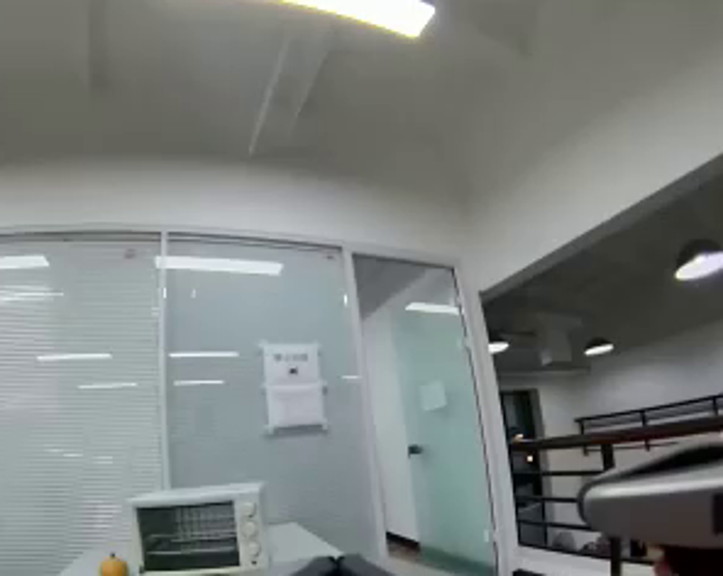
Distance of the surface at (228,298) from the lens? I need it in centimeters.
190
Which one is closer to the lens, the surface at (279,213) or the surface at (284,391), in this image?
surface at (284,391)
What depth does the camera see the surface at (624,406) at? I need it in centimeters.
516
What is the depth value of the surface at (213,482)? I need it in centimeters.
146
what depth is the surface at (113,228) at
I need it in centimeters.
176
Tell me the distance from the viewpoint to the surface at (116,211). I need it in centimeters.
183
